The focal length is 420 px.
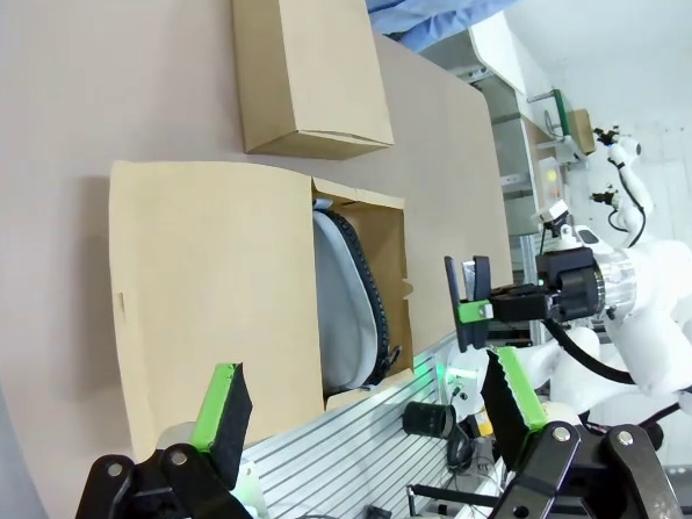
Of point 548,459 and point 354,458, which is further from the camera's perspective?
point 354,458

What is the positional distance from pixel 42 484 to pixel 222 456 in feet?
1.016

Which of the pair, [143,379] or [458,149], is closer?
[143,379]

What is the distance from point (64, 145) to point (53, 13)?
0.143 m

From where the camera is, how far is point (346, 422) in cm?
77.9

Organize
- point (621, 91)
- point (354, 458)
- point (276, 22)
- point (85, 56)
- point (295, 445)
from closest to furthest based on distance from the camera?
point (85, 56) < point (276, 22) < point (295, 445) < point (354, 458) < point (621, 91)

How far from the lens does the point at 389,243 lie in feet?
1.887

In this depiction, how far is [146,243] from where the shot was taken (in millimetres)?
301

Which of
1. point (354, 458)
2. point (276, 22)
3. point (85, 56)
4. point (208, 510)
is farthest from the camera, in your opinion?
point (354, 458)

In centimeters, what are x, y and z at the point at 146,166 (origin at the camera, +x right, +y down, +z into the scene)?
(-16.2, -7.6, 31.2)

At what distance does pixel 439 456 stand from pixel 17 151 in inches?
44.12

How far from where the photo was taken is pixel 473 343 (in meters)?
0.497

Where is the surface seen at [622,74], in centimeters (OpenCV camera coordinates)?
(196.1, -130.6, 232.1)

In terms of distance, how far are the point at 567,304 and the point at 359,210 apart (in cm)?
30.1

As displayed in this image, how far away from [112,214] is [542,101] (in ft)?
7.782

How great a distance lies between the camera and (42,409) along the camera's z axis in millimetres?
272

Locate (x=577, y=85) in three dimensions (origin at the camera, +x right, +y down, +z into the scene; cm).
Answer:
(169.1, -127.0, 256.9)

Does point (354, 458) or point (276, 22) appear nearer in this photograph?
point (276, 22)

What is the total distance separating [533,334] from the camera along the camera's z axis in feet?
6.375

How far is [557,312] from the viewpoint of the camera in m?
0.458

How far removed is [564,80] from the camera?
8.632ft

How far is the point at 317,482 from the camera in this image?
2.290 feet

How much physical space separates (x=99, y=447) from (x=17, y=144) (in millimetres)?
275
